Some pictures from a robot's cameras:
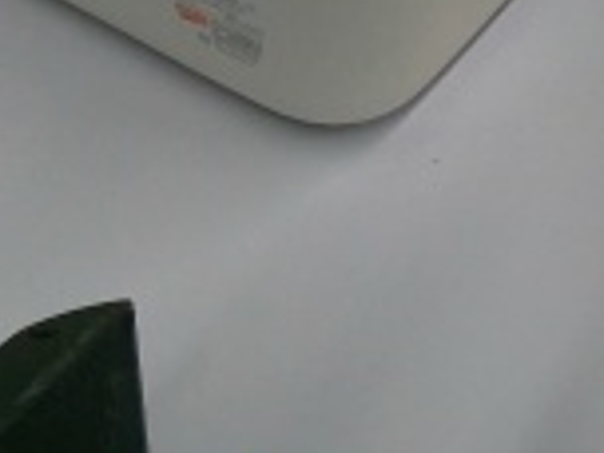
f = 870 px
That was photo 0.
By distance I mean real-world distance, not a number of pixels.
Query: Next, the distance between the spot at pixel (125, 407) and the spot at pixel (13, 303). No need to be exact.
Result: About 135 millimeters.
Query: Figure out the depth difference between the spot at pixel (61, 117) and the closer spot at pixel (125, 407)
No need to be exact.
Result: About 159 millimeters.
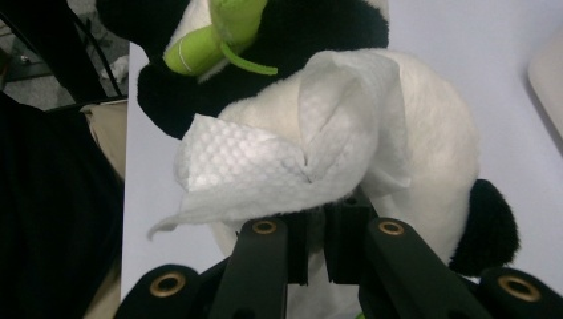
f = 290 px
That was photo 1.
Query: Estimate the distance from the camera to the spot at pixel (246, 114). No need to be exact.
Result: About 99 millimeters.
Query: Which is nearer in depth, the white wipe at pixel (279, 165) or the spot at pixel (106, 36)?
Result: The white wipe at pixel (279, 165).
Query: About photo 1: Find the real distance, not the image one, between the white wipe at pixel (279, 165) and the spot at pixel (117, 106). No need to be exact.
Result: About 368 millimeters.
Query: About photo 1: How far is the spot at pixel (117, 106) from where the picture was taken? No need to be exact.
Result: About 378 millimeters.
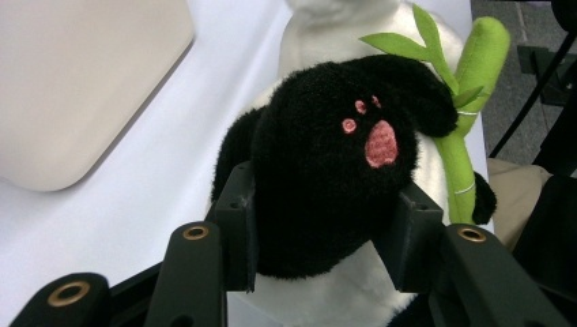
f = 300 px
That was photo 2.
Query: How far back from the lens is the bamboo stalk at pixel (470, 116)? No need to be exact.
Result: About 116 millimeters.
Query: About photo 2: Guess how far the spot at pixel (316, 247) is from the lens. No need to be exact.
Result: About 91 millimeters.
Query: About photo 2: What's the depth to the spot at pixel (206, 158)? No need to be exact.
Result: About 267 millimeters.
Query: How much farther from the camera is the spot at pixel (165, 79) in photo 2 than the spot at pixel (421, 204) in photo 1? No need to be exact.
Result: 232 millimeters.
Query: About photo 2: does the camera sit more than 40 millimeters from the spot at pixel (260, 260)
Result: Yes.
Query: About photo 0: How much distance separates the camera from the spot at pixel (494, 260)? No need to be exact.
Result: About 224 millimeters.
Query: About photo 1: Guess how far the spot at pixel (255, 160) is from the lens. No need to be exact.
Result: About 89 millimeters.
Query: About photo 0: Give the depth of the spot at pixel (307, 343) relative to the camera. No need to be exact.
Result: About 213 millimeters.
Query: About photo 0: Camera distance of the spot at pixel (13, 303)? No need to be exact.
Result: About 222 millimeters.
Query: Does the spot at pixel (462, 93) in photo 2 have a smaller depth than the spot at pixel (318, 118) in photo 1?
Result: No.
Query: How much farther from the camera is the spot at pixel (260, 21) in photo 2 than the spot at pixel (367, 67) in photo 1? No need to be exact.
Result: 283 millimeters.
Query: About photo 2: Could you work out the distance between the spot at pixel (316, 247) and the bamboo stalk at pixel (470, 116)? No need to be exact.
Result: About 82 millimeters.
